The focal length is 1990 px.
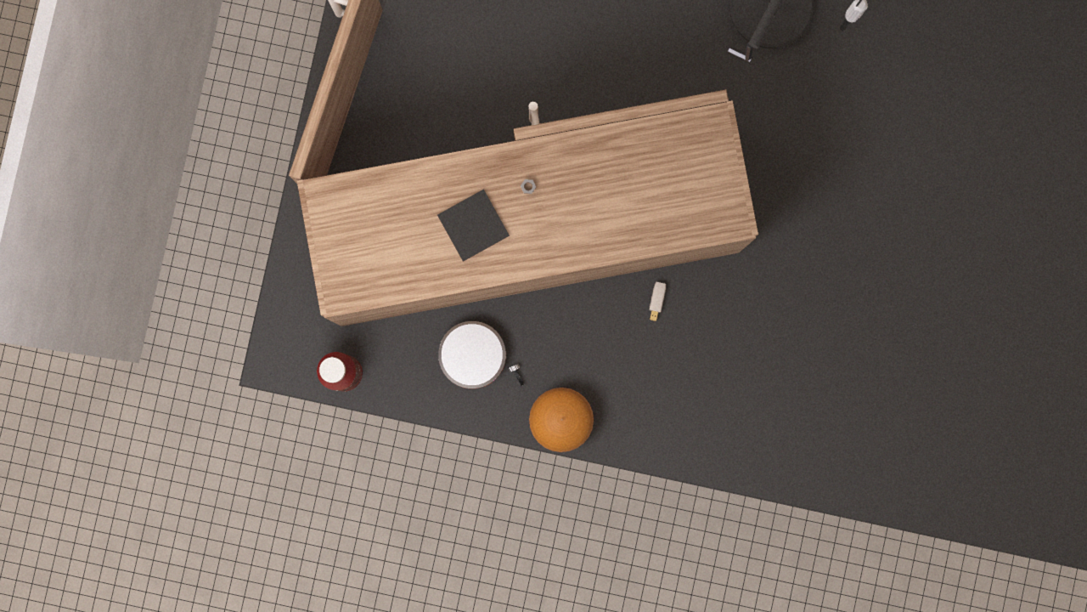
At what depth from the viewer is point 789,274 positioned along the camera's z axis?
2544 millimetres

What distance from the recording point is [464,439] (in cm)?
334.5

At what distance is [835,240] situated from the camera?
2.546m

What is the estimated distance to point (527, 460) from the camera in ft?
10.968

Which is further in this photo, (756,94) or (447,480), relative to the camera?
(447,480)

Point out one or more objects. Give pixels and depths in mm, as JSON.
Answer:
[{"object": "plug", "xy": [656, 300], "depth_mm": 2529}, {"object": "tile", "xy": [473, 225], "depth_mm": 2338}]

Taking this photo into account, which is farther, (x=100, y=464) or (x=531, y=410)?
(x=100, y=464)

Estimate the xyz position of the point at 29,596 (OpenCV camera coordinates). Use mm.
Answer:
(-862, 486, 3329)

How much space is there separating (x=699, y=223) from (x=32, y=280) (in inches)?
34.71

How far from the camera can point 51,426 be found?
131.71 inches

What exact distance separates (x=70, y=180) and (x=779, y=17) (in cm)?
96.3

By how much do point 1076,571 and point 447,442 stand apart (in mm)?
1078

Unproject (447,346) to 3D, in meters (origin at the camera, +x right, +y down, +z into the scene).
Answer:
(-0.121, 0.051, 2.503)

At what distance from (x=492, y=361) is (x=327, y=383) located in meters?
0.217

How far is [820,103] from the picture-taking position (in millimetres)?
2557

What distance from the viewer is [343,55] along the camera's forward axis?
2366 mm

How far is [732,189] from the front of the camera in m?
2.345

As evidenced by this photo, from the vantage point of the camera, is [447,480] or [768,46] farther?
[447,480]
